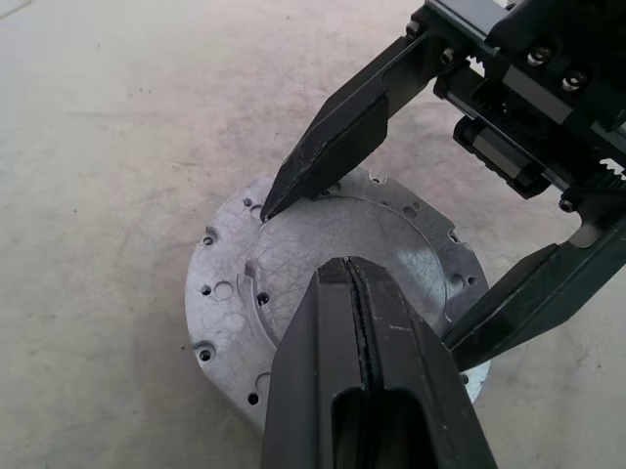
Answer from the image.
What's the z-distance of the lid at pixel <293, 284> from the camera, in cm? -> Somewhere near 12.2 centimetres.
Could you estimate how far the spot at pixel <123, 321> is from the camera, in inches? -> 5.5 inches or so.
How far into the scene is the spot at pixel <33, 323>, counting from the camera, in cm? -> The camera is 13.6 centimetres from the spot at pixel <33, 323>.
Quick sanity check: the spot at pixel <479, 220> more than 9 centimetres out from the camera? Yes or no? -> yes
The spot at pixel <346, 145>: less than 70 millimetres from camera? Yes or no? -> no
